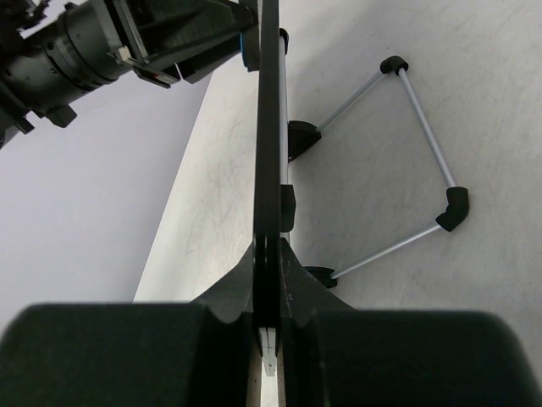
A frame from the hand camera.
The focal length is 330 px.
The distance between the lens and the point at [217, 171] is 21.4 inches.
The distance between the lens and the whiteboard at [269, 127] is 4.5 inches.
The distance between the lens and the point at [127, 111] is 29.4 inches.
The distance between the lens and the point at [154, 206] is 31.5 inches.
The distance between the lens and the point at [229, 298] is 3.2 inches.
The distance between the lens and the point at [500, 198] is 6.5 inches.
